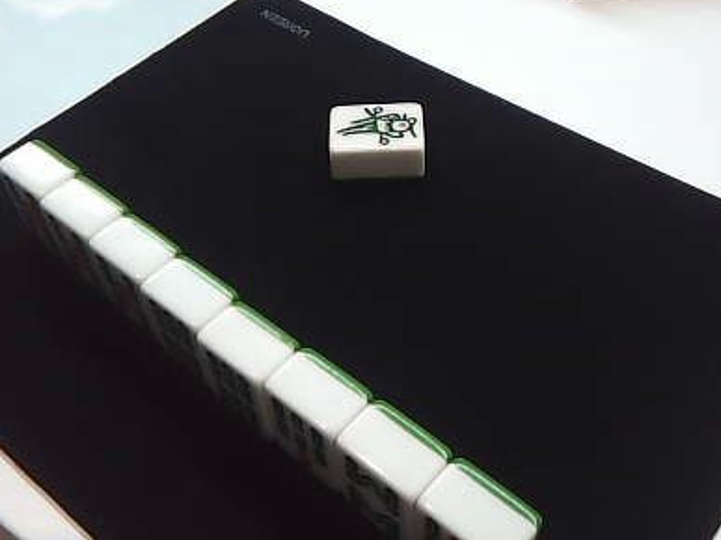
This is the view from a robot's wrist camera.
In this picture, how far from the camera is the hand cards?
28.8 centimetres
What's the grasp width for the mahjong tile?
4.5 centimetres
Say the depth of the mahjong tile.
38.9 centimetres
Along the viewing direction, how far away is the black mat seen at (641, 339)?
34.0 centimetres
